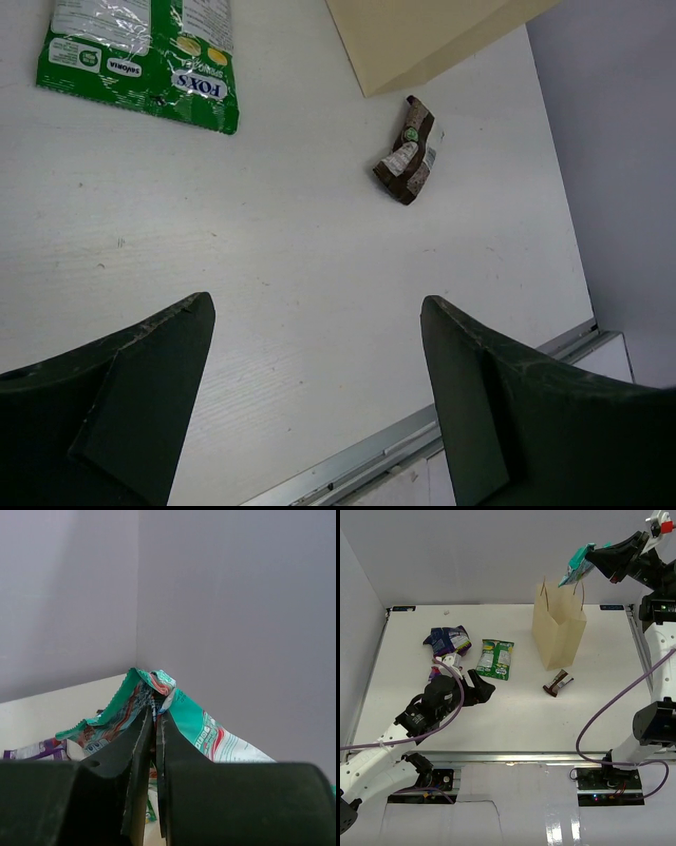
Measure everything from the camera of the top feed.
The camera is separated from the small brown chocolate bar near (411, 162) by 16 inches.
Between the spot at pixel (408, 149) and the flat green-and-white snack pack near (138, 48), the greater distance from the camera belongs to the spot at pixel (408, 149).
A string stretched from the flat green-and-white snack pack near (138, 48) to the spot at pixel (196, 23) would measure 2 inches.
